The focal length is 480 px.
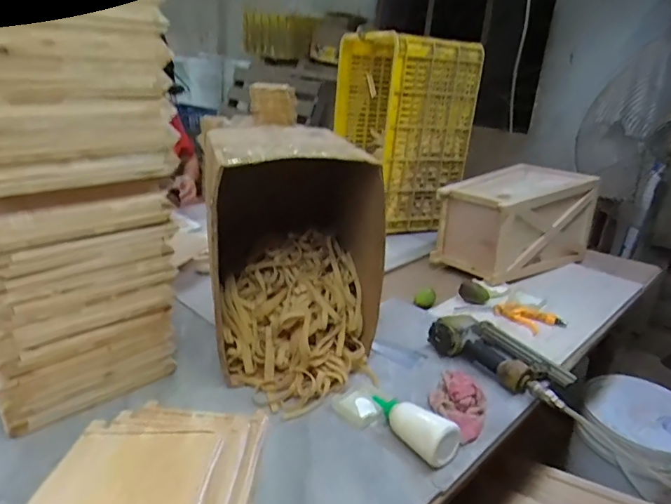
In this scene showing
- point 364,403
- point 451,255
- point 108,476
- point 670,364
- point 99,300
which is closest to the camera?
point 108,476

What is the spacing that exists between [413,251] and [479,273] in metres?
0.22

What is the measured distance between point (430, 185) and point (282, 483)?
1.05 metres

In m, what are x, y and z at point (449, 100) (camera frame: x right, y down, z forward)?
(0.335, -0.444, 1.400)

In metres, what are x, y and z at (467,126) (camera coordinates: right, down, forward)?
(0.396, -0.377, 1.433)

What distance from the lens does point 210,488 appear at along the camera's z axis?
0.55 m

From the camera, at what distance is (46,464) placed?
2.143 ft

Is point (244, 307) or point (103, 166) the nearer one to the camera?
point (103, 166)

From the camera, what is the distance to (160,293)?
760 mm

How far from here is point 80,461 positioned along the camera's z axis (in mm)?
578

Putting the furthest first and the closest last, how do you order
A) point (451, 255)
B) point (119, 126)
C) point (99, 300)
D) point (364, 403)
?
point (451, 255) → point (364, 403) → point (99, 300) → point (119, 126)

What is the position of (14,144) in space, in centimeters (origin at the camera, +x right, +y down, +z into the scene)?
(-36.7, -12.2, 54.6)

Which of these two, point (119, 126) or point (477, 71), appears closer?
point (119, 126)

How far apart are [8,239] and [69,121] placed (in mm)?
162

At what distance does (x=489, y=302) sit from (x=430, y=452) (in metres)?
0.54

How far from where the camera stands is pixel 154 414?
27.73 inches

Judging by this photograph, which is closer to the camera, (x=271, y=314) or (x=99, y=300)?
(x=99, y=300)

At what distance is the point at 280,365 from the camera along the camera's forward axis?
0.83m

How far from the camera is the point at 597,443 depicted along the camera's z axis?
47.47 inches

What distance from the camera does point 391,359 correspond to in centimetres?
90.1

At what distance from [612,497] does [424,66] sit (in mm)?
1135

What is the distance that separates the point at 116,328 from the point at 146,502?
288mm

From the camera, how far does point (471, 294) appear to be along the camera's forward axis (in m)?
1.13
